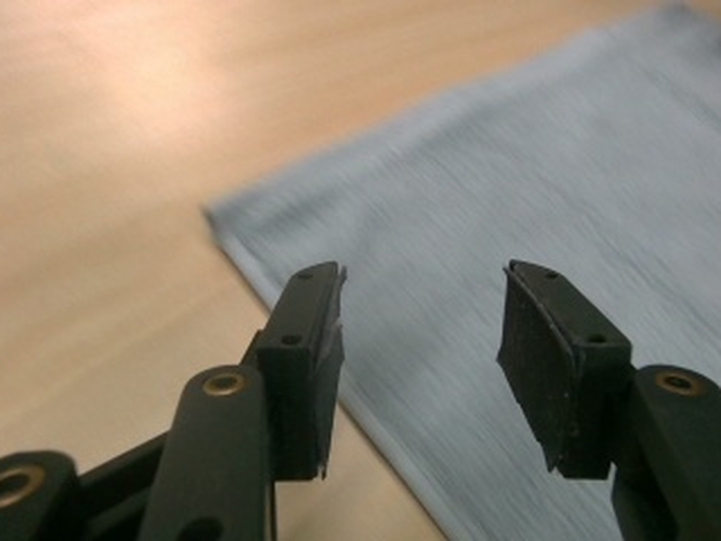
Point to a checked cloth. No checked cloth visible.
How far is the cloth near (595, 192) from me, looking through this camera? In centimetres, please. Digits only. 19.8
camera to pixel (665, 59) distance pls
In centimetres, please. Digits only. 27.3
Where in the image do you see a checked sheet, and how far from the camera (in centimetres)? Not in view.
